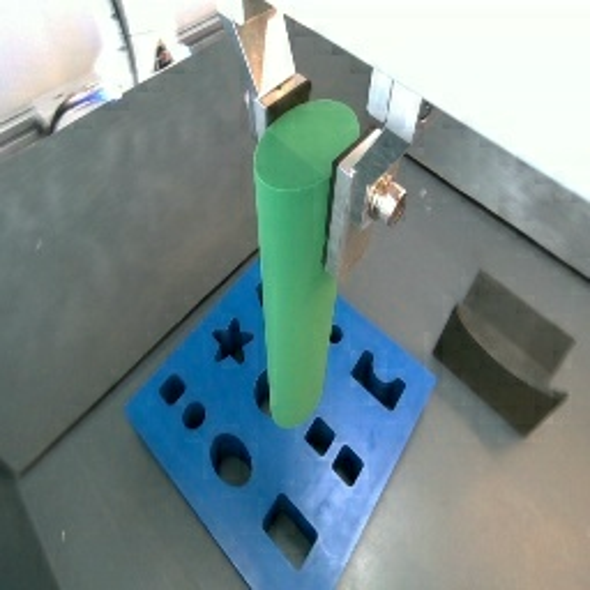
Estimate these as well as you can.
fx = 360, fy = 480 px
depth from camera for pixel <51, 436>
Give it in centimeters. Answer in JSON. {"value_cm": 39.0}
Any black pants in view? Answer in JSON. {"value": false}
which is nearer, pixel <51, 56> or pixel <146, 91>
Answer in JSON. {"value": "pixel <146, 91>"}
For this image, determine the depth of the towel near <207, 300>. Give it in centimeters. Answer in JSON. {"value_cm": null}
